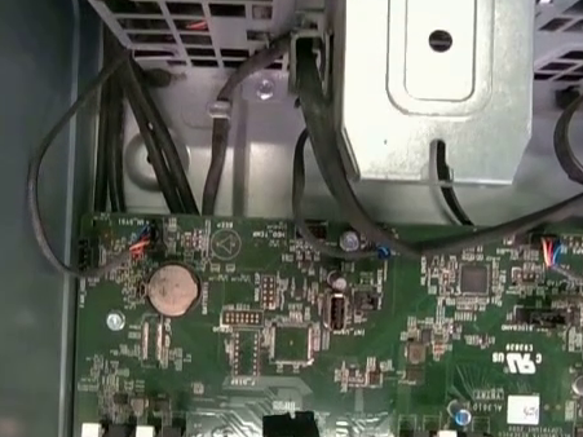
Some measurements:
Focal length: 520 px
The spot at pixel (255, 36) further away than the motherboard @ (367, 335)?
no

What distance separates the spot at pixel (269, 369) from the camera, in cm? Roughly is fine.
21 cm

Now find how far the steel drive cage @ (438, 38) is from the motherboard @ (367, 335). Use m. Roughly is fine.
0.12 m

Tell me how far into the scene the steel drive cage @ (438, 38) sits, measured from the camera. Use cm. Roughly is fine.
13 cm

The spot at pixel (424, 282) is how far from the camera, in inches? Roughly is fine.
8 in

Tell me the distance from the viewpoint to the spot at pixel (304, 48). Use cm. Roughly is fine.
15 cm

